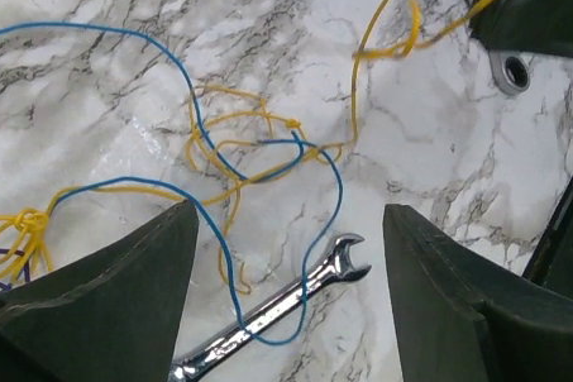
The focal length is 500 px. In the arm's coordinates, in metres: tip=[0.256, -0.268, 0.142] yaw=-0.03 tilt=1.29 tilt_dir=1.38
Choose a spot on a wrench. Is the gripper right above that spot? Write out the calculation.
Wrench: at (334, 268)
Spot straight below the gripper: (183, 271)
Error right in the image ≈ 0.087 m
Error up in the image ≈ 0.008 m
Image right, in the arm's axes = (cos(yaw), sin(yaw)) = (cos(-0.03), sin(-0.03)) = (1.000, -0.030)
Image up, in the arm's axes = (-sin(yaw), cos(yaw)) = (0.030, 1.000)
Move = error right * image right + error up * image up = 0.087 * (1.000, -0.030) + 0.008 * (0.030, 1.000) = (0.087, 0.005) m
Target = tip + move = (0.256, -0.268) + (0.087, 0.005) = (0.343, -0.263) m
Length of the move = sqrt(0.087^2 + 0.005^2) = 0.087 m
Lined up (within 0.02 m)? 0.087 >= 0.02, so no
